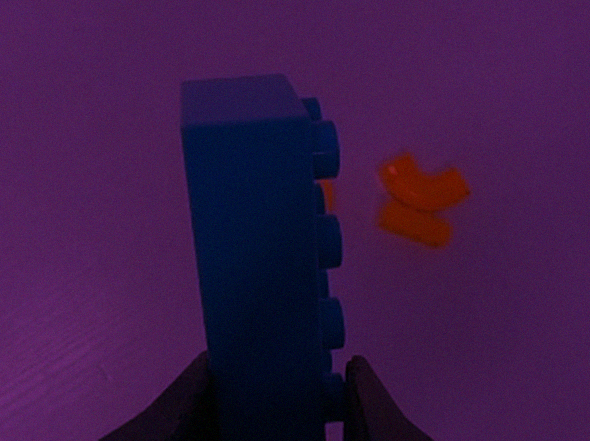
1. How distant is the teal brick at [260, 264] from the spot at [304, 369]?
about 22mm
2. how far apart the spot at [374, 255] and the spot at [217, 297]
about 236mm
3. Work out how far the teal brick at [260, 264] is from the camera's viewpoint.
about 121mm
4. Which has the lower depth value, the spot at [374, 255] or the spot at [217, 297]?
the spot at [217, 297]
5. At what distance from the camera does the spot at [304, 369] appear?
about 130mm
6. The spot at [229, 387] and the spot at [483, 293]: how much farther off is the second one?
about 229mm
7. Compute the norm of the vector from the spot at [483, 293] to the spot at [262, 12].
about 167mm
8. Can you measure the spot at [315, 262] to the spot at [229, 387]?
about 27mm
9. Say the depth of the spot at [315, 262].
about 123mm
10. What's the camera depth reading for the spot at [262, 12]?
about 362mm
